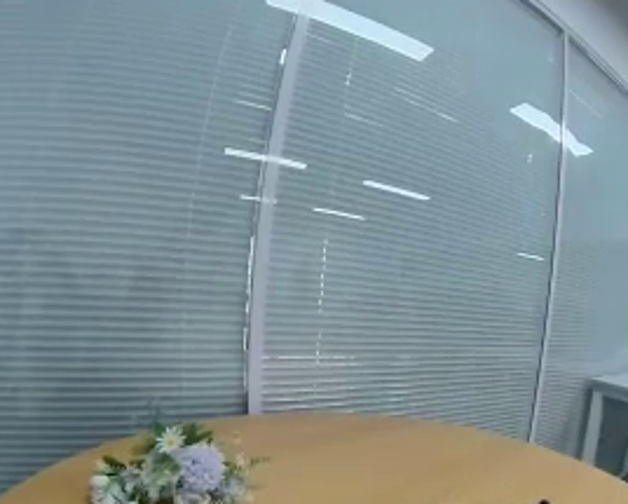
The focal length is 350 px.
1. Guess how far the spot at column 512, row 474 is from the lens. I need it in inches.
Close to 16.8 inches.
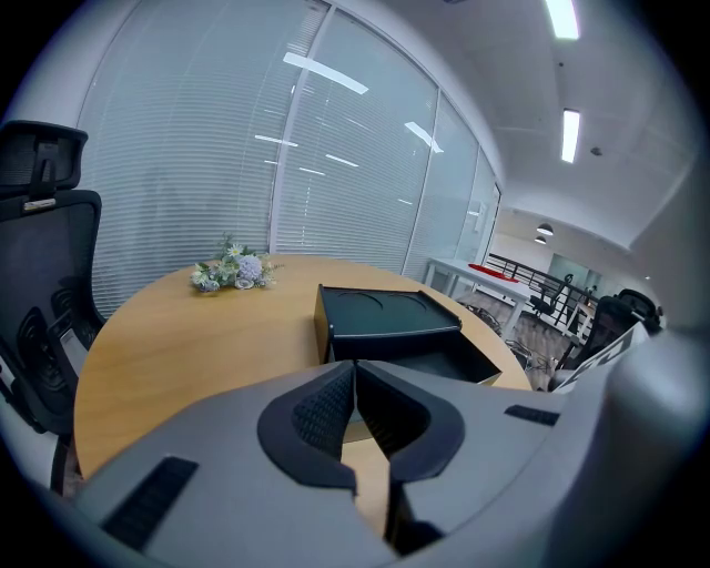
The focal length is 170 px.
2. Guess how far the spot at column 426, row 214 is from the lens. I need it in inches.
Close to 51.6 inches.
